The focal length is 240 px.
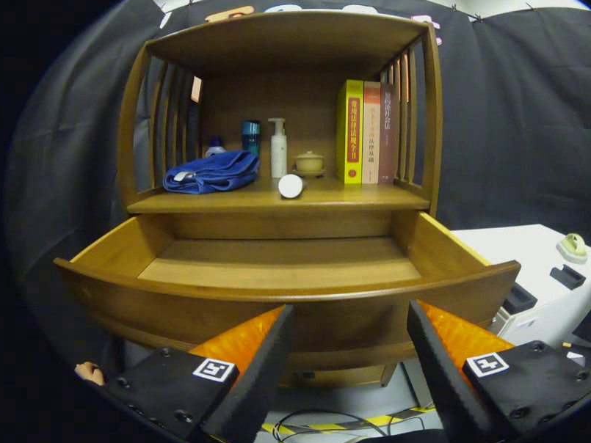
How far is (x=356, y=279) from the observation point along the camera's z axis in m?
0.358

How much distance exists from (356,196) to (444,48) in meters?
1.031

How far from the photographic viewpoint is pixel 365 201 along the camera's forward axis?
0.357 m

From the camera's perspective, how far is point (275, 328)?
118 millimetres

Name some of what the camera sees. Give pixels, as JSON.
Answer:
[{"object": "pulled-out drawer", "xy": [286, 286]}, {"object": "cabinet", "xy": [286, 37]}]

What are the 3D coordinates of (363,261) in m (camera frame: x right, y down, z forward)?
(0.119, 0.083, 0.411)

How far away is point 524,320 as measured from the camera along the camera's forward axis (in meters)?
0.213

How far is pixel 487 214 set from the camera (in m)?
0.866

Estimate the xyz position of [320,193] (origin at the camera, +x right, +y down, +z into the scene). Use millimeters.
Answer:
(43, -55, 419)

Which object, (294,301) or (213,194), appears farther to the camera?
(213,194)

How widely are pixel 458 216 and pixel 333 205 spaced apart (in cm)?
86.6

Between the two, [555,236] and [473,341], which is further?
[555,236]

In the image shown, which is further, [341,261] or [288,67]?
[288,67]

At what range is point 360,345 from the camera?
16.2cm

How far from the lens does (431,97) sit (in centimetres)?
28.5

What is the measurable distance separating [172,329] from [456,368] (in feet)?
0.694

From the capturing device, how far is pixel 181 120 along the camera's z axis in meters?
0.526

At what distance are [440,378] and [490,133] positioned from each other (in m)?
1.172
